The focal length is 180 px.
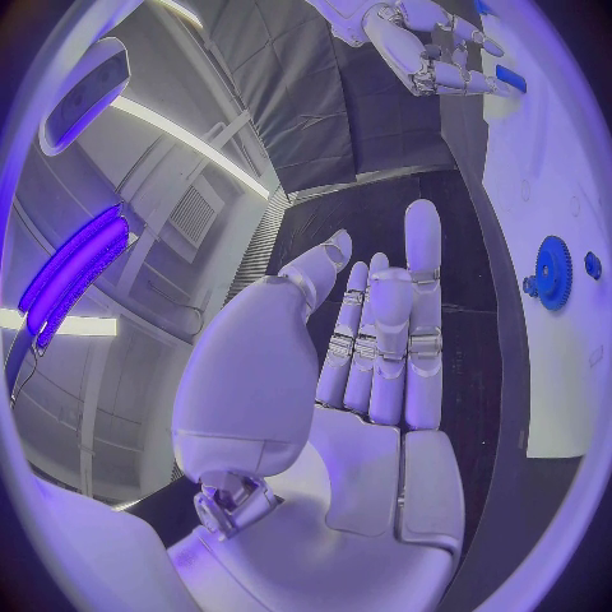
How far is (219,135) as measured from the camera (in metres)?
1.500

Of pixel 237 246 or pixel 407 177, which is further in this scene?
pixel 237 246

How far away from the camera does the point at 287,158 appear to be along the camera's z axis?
3.362 ft

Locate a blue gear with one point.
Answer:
(551, 270)

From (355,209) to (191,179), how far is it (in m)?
1.612

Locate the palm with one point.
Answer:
[370,370]

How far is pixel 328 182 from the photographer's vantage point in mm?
1111

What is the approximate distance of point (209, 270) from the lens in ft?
5.359

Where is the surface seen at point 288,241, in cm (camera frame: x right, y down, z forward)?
(-13.6, -36.6, 114.6)

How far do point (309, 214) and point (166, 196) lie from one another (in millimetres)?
1396

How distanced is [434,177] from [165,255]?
2.245 meters

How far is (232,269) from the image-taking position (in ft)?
5.524

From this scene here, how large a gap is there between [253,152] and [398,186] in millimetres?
2179

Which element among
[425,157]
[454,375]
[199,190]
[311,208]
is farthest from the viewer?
[199,190]

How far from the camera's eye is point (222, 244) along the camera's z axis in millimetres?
1737

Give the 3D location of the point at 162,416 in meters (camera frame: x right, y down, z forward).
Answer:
(-1.322, 0.784, 1.112)

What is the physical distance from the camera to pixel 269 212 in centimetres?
144.1

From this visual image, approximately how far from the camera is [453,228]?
0.664 meters

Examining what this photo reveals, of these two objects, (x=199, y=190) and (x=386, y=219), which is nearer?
(x=386, y=219)
